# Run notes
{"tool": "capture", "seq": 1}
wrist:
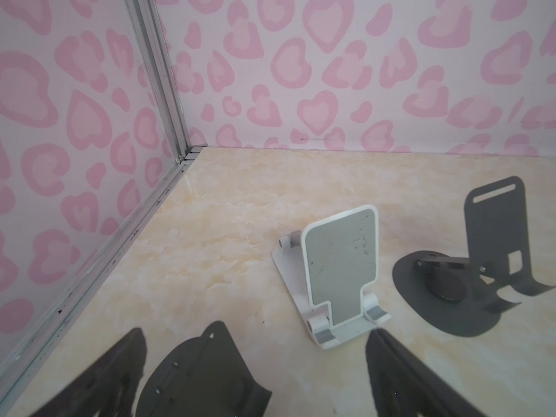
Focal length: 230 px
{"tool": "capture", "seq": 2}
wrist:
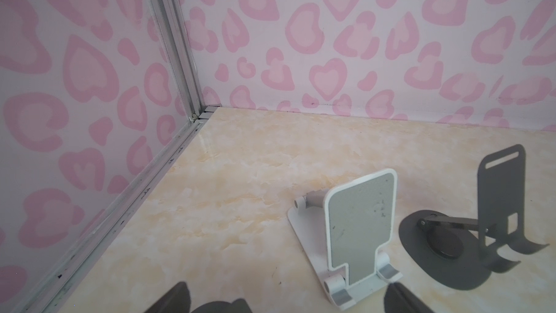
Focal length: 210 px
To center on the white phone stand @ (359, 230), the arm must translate right.
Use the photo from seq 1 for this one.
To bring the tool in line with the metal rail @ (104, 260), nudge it left.
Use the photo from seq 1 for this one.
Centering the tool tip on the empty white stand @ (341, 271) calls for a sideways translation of 6.8 centimeters right.
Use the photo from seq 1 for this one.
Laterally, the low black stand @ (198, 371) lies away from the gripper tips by 2.8 centimeters left.
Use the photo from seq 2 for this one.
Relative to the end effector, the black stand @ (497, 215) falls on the right.
